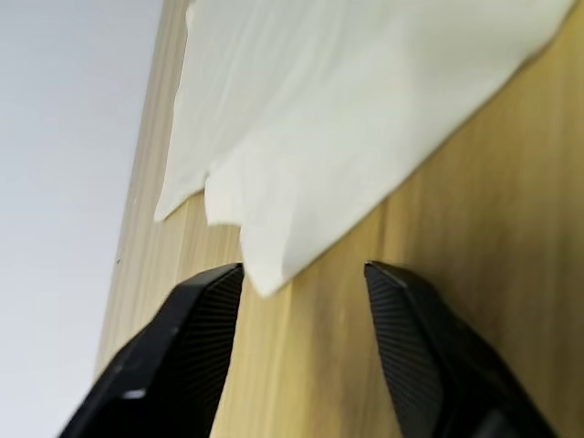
### What's the distance to point x=554, y=205 from the camera position? Use a full sentence.
Looking through the camera, point x=554, y=205 is about 7.4 cm away.

### How far away does point x=455, y=265 sit from the point where this was shot? Use a full sentence.
The camera is separated from point x=455, y=265 by 8.7 cm.

### What's the distance from my viewpoint to point x=534, y=211? Use a full sentence.
The distance between the camera and point x=534, y=211 comes out to 7.6 cm.

### In this picture, how far from the camera is point x=319, y=330? Use a full sentence.
In camera coordinates, point x=319, y=330 has a depth of 12.3 cm.

### Estimate the real-world distance between point x=319, y=330 and point x=344, y=315. Use a full sentence.
The actual distance between point x=319, y=330 and point x=344, y=315 is close to 1.6 cm.

